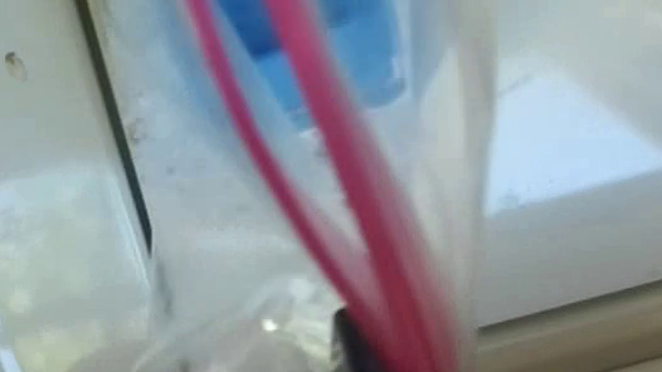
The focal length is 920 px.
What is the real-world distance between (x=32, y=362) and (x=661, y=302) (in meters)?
0.299

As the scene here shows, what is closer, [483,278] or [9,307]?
[9,307]

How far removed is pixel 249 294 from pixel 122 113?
4.15 inches

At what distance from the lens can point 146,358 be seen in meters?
0.403

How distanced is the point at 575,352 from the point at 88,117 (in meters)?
0.259

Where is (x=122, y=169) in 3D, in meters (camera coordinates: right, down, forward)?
(-0.082, -0.007, 0.358)

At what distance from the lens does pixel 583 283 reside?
0.458 metres

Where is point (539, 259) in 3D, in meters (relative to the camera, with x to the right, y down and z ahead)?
(0.094, 0.035, 0.443)

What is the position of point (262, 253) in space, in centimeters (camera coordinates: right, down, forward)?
(-3.0, 2.9, 39.6)

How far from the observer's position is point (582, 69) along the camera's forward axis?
393 millimetres

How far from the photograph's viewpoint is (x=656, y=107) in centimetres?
41.3

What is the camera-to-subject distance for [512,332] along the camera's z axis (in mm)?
456

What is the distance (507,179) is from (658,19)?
0.273ft

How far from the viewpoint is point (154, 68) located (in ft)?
1.117

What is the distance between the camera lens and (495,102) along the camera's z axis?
1.276 feet

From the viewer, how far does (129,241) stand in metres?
0.373

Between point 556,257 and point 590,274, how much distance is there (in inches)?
0.92

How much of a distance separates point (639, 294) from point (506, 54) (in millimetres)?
159

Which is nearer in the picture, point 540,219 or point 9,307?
point 9,307

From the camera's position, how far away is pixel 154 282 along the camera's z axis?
387 millimetres

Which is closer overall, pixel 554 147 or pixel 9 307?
pixel 9 307
